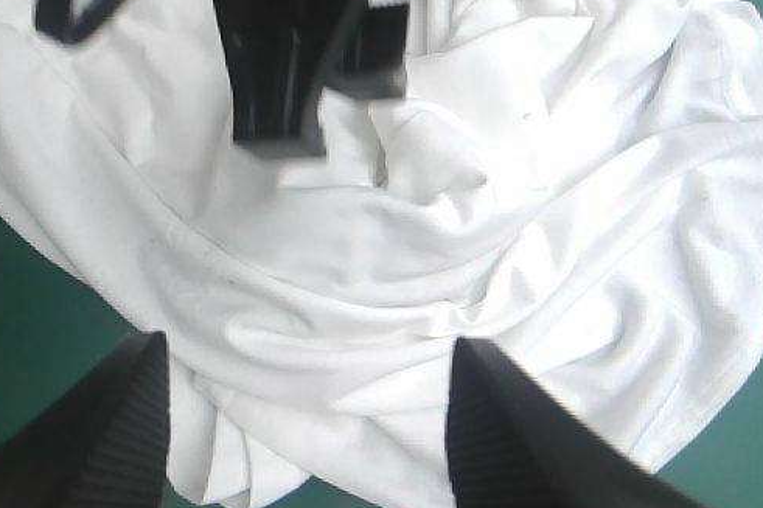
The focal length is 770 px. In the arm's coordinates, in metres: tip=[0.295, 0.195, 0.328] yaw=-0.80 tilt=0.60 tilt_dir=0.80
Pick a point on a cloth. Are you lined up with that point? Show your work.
Cloth: at (572, 196)
Going straight down, the gripper lands at: (307, 378)
Offset right in the picture ≈ 0.125 m
Offset up in the picture ≈ 0.087 m
Picture right, in the arm's axes = (cos(yaw), sin(yaw)) = (cos(-0.80), sin(-0.80)) = (0.697, -0.717)
Picture up, in the arm's axes = (-sin(yaw), cos(yaw)) = (0.717, 0.697)
Move = offset right · picture right + offset up · picture up = 0.125 · (0.697, -0.717) + 0.087 · (0.717, 0.697) = (0.150, -0.029) m
Target = tip + move = (0.295, 0.195) + (0.150, -0.029) = (0.445, 0.166) m
Length of the move = √(0.150² + (-0.029)²) = 0.153 m
Lined up (within 0.02 m)? 0.153 ≥ 0.02, so no
